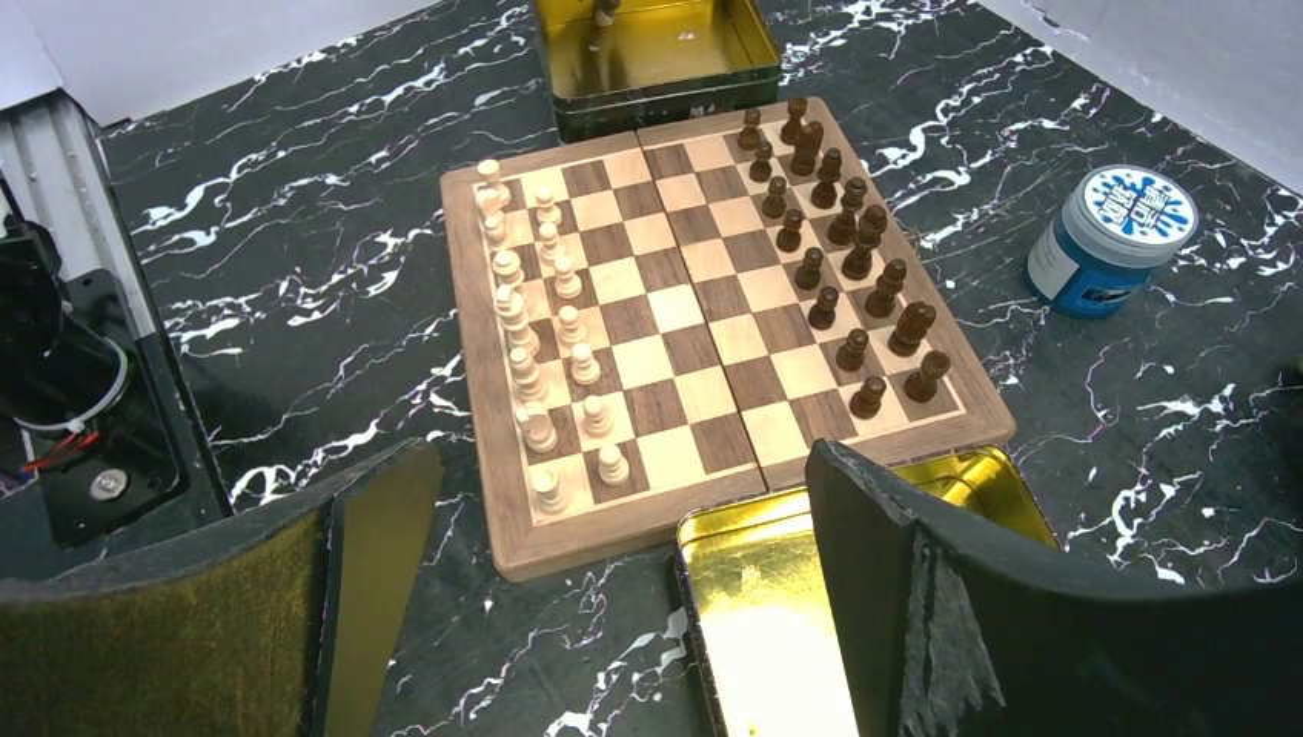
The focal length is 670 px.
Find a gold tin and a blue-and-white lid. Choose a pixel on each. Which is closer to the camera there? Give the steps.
Gold tin: at (635, 57), depth ≈ 55.7 cm
Blue-and-white lid: at (1137, 203), depth ≈ 37.6 cm
Comparison: 37.6 < 55.7
Answer: blue-and-white lid
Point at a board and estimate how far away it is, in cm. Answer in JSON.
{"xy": [721, 387], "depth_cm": 37.5}
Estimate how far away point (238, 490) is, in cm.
38.1
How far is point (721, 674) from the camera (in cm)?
32.3
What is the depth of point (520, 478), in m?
0.353
